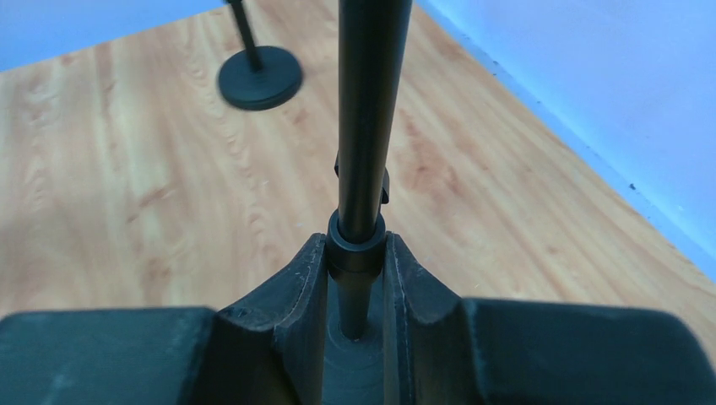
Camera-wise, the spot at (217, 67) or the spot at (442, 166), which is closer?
Going with the spot at (442, 166).
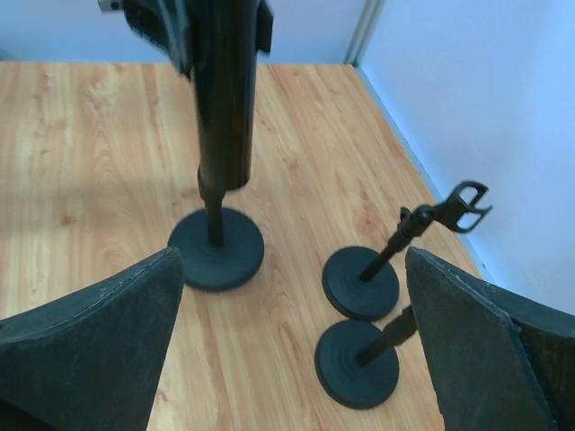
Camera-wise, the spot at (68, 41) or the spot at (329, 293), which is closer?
Going with the spot at (329, 293).
